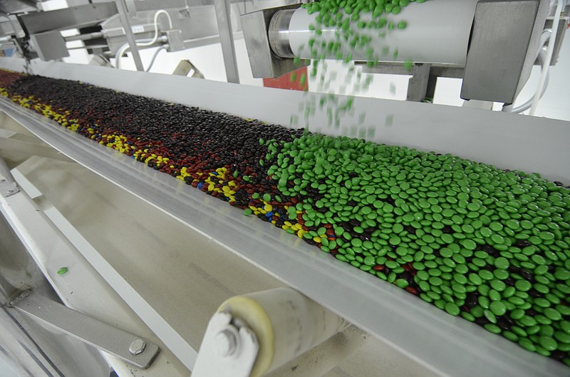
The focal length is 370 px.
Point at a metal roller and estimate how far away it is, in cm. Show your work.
Position in the image: (263, 332)
Opposite edges: (199, 353), (332, 312)
Size in pixels = sqrt((332 - 199)**2 + (353 - 312)**2) = 139 px
Real size ~ 13.0 cm
Distance from the camera = focal length * real size / size in pixels = 370 * 13.0 / 139 = 34.6 cm
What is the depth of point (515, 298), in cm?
41.7
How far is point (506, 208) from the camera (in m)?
0.499
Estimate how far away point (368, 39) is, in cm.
48.3
